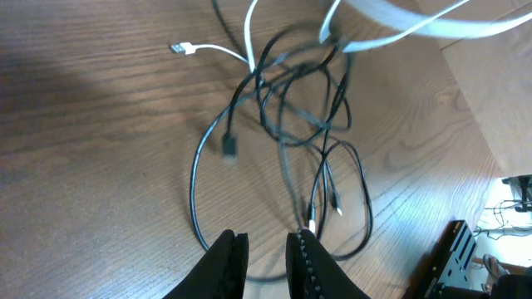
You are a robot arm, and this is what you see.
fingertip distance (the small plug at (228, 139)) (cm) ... 23
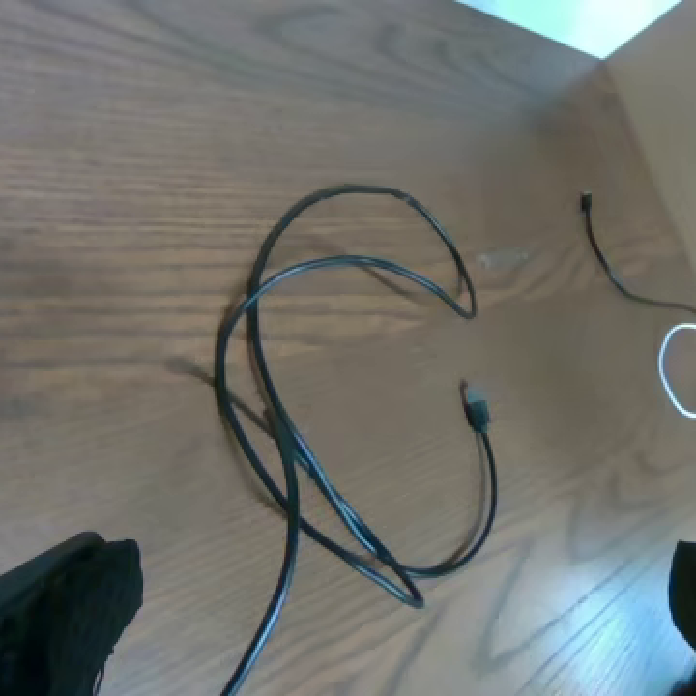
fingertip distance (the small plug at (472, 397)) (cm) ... 39
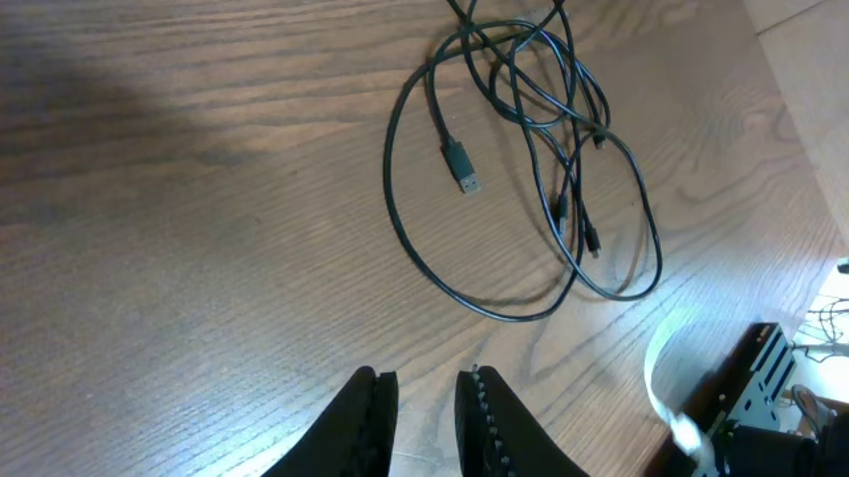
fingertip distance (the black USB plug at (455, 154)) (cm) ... 26
